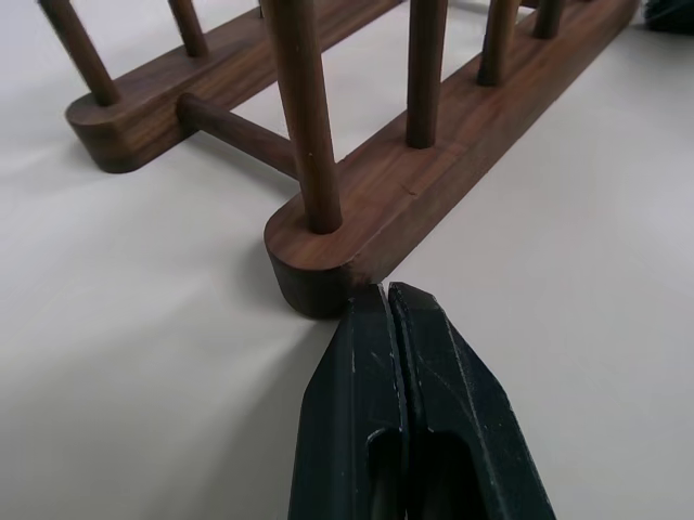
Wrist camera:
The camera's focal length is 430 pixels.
### Work out whether the surface at [241, 141] or the surface at [566, 415] is the more distant one.
The surface at [241, 141].

### Depth estimate for the surface at [453, 297], please.
99mm.

### Give me the range from the camera to the surface at [521, 317].
94mm.

### Which is the closer of the two, the surface at [397, 310] or the surface at [498, 148]?
The surface at [397, 310].

